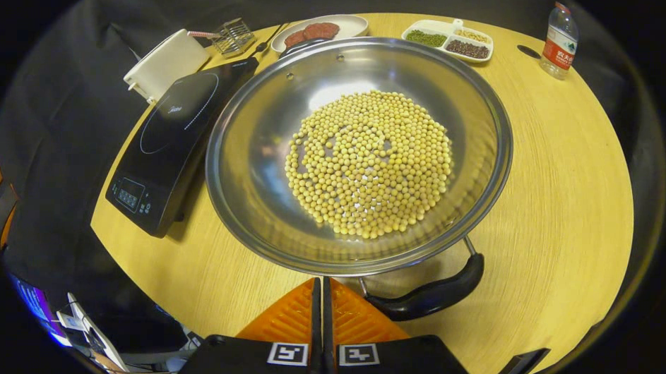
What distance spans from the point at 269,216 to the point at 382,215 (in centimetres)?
10.1

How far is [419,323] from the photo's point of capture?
15.6cm

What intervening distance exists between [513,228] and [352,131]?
207 mm

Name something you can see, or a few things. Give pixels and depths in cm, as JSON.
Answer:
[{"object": "cooktop", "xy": [170, 140], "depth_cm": 27.8}]

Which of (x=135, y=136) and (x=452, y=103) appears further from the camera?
(x=135, y=136)

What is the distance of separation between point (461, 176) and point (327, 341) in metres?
0.177

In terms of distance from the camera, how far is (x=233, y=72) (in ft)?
1.031

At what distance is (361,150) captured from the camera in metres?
0.228

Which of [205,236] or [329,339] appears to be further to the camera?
[205,236]

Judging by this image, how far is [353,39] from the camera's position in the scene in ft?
0.715

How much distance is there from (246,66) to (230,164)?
0.238 metres

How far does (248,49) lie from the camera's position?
0.461 meters

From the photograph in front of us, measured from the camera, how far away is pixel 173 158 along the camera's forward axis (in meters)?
0.257

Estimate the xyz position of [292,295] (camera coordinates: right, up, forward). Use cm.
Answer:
(-2.2, -6.9, 11.2)

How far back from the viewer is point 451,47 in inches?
10.85

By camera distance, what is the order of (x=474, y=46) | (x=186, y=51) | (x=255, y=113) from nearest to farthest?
1. (x=255, y=113)
2. (x=474, y=46)
3. (x=186, y=51)

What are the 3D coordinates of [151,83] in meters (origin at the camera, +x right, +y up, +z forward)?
(-0.448, 0.295, 0.370)

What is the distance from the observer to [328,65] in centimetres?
24.4
